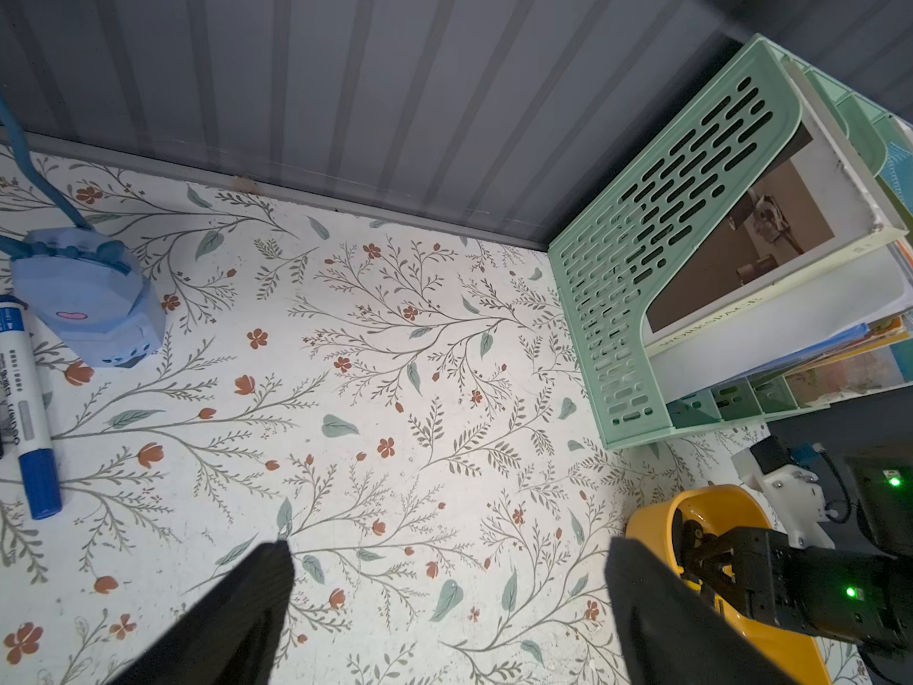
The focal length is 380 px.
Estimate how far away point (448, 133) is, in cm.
37.8
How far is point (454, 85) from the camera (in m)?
0.334
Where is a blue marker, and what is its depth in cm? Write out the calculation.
Position in the image: (31, 436)
Edge pixels: (1, 295), (47, 517)
Span in pixels = sqrt((47 - 1)^2 + (517 - 295)^2) = 227 px
Physical span ≈ 14.1 cm
Distance from the camera = focal length * physical span / span in pixels = 380 * 14.1 / 227 = 23.6 cm
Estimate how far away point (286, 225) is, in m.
0.375
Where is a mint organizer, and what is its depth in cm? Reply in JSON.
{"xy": [617, 255], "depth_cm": 41.8}
